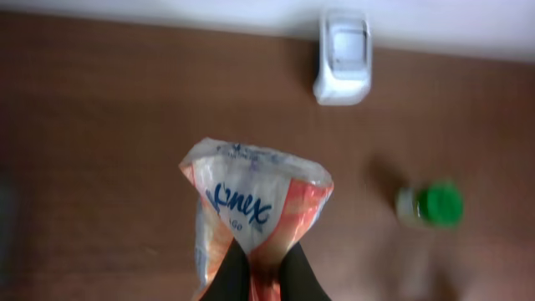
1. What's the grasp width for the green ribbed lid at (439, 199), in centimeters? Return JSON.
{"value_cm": 6.9}
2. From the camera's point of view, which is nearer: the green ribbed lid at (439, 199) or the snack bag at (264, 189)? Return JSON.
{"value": "snack bag"}
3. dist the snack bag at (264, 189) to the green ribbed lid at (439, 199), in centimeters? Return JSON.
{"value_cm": 42.0}
